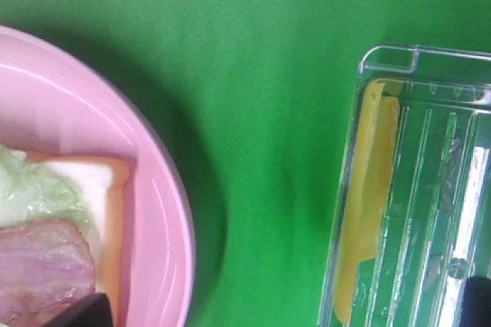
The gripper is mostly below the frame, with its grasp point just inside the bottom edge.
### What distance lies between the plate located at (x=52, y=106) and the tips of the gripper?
Around 179 millimetres to the plate located at (x=52, y=106).

